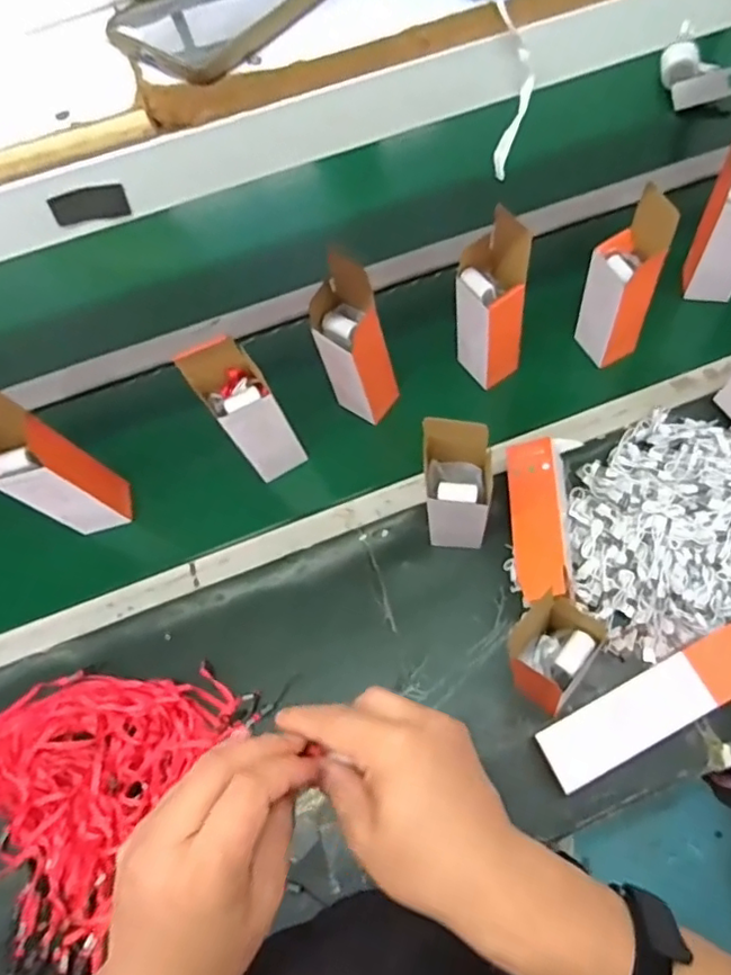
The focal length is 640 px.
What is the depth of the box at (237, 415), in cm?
75.9
